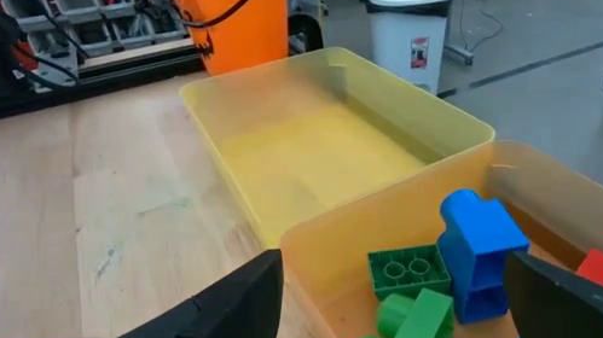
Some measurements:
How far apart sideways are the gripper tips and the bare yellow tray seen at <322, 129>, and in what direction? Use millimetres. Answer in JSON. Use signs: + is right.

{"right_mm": -53}

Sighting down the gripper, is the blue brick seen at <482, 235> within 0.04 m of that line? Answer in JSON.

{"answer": false}

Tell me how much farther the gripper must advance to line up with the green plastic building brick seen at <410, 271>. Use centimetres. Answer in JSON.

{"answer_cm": 12.1}

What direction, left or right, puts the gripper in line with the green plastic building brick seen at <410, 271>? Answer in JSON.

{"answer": "right"}

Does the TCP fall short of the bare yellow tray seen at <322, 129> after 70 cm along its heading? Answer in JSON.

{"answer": false}

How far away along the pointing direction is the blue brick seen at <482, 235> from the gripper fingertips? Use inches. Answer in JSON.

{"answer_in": 3.8}

